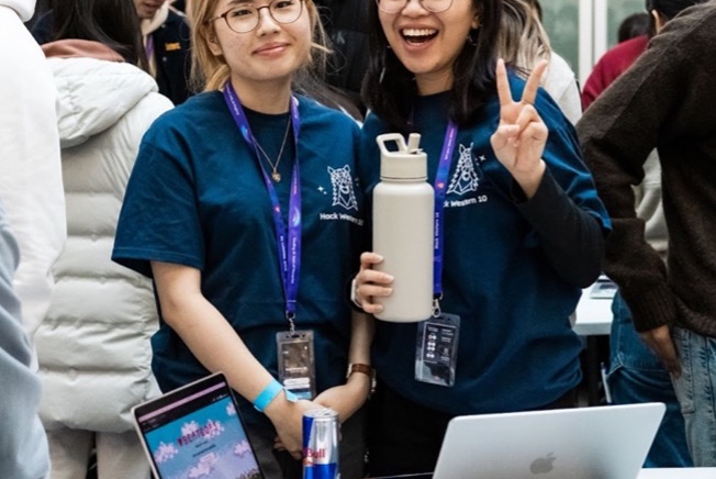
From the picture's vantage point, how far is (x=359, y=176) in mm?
2368

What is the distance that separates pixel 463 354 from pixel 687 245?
0.58 meters

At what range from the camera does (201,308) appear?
7.21ft

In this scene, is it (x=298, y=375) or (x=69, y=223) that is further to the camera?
(x=69, y=223)

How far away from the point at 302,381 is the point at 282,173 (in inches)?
14.1

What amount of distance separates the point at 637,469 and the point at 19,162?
1.07 metres

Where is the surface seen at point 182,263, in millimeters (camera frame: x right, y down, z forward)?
(-290, 39, 2209)

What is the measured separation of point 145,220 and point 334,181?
33 cm

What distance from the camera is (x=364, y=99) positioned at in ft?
7.90

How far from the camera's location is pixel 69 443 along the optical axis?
3.19m

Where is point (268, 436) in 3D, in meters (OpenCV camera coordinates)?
(-0.15, 0.34, 2.27)

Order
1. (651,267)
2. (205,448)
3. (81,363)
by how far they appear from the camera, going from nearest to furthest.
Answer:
1. (205,448)
2. (651,267)
3. (81,363)

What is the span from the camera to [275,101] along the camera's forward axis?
2326 millimetres

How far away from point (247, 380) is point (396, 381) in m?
0.27

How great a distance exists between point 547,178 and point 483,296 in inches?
8.8

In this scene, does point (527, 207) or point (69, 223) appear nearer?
point (527, 207)

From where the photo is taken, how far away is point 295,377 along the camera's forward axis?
2225mm

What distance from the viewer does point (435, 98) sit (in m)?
2.33

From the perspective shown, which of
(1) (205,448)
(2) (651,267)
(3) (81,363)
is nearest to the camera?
(1) (205,448)

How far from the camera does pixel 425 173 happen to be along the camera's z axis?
2097 millimetres

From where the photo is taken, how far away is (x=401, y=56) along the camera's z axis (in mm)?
2306

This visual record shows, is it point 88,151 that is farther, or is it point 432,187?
point 88,151

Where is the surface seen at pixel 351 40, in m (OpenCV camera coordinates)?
(-0.02, -0.59, 3.97)
